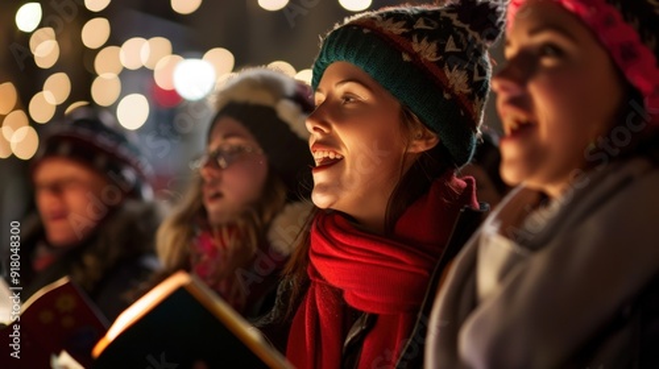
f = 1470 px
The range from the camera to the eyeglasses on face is 258 centimetres.
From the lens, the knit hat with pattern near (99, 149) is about 297 centimetres away.
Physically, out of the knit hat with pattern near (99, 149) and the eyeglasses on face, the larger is the knit hat with pattern.
